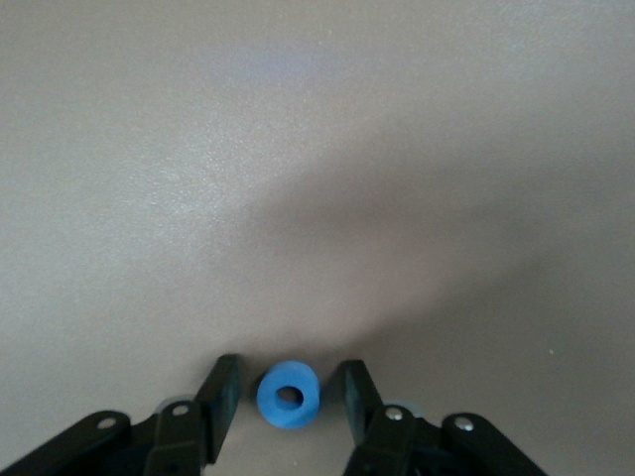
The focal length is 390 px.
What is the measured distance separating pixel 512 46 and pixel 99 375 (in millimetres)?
206

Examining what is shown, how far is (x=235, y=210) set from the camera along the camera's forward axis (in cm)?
14.9

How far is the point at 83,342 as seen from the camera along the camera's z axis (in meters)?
0.157

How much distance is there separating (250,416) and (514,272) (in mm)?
120

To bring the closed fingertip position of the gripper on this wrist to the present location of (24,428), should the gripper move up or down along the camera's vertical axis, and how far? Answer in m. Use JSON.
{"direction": "down", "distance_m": 0.021}

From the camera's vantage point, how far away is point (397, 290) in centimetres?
14.9

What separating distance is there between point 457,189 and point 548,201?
0.112 ft

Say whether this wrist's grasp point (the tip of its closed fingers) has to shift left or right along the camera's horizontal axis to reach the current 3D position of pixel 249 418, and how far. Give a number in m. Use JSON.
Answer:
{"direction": "left", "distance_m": 0.018}

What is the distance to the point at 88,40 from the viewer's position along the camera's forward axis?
5.66 inches

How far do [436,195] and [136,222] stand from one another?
117mm

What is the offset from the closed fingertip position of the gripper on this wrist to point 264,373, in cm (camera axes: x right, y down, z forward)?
(-1.2, -0.5, -0.8)

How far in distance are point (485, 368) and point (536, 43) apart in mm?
124

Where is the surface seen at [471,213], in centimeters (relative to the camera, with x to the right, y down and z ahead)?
(5.7, -1.0, 14.5)

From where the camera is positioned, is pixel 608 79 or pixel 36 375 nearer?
pixel 608 79

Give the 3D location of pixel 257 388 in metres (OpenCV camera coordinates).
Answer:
(-0.026, 0.061, 0.156)

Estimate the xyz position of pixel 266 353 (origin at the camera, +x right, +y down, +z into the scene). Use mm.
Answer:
(-22, 46, 154)

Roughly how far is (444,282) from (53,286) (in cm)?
15.7

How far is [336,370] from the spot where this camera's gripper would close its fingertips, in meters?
0.021

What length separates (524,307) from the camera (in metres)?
0.148

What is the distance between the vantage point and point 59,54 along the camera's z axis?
145 millimetres

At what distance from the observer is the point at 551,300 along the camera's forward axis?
0.483 feet

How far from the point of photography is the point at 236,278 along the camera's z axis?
0.152 meters

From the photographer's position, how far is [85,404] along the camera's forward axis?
0.160 metres
